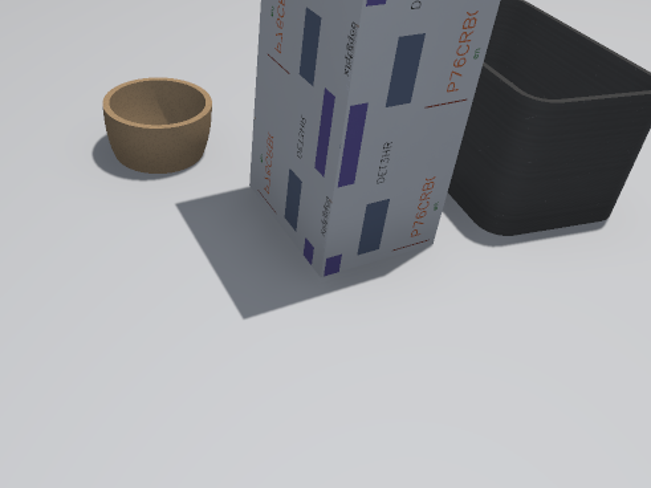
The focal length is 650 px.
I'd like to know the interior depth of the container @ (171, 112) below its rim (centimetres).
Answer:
3.1 centimeters
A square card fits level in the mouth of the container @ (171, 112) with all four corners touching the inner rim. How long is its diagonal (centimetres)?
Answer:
5.7 centimeters
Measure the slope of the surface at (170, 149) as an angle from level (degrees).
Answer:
84 degrees
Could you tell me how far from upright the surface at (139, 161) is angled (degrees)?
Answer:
12 degrees
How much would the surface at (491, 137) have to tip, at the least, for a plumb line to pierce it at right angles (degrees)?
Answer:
90 degrees
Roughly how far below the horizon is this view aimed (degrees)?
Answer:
39 degrees
